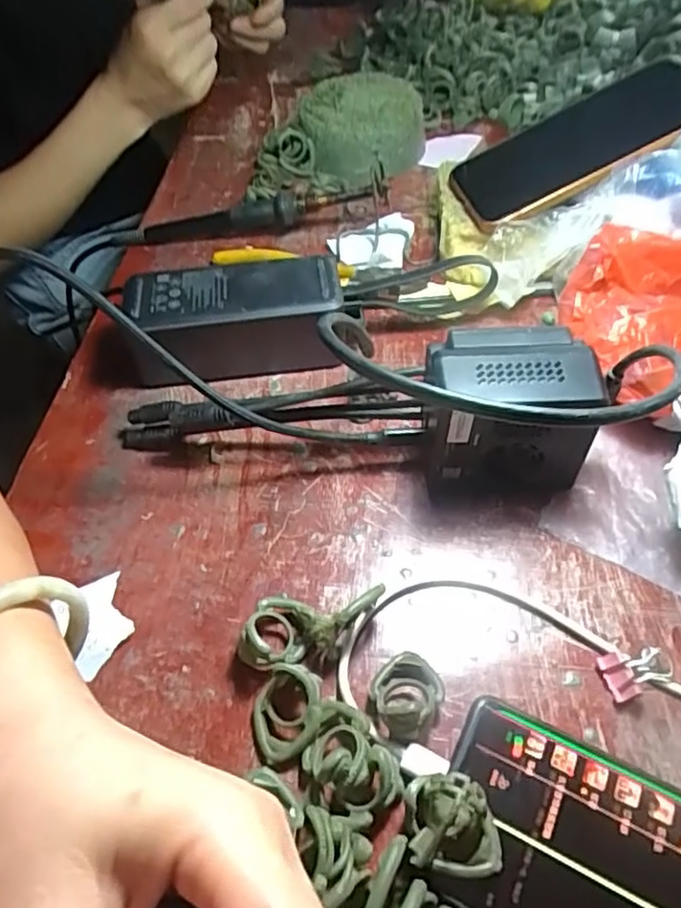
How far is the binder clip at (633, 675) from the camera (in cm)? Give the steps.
Endpoints: (600, 677), (672, 672)
Actual size ≈ 3.1 cm
Apparent size = √((672 − 600)² + (677 − 672)²) = 72 px
Focal length ≈ 640 px
Depth = focal length × actual size ÷ apparent size = 640 × 3.1 ÷ 72 = 27.6 cm
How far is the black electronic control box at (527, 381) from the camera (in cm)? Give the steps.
Endpoints: (423, 380), (604, 380)
Actual size ≈ 9.1 cm
Apparent size = 604 − 423 = 181 px
Depth = focal length × actual size ÷ apparent size = 640 × 9.1 ÷ 181 = 32.2 cm
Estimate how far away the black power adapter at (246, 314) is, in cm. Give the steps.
Endpoints: (125, 314), (341, 289)
Actual size ≈ 13.2 cm
Apparent size = √((341 − 125)² + (314 − 289)²) = 217 px
Depth = focal length × actual size ÷ apparent size = 640 × 13.2 ÷ 217 = 38.9 cm
